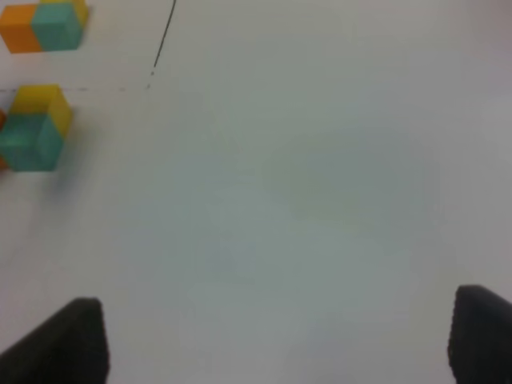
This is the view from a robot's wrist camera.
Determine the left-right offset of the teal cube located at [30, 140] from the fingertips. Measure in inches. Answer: 7.6 in to the left
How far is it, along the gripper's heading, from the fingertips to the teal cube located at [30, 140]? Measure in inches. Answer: 11.8 in
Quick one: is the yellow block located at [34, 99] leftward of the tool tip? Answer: yes
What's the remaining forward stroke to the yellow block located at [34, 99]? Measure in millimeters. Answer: 343 mm
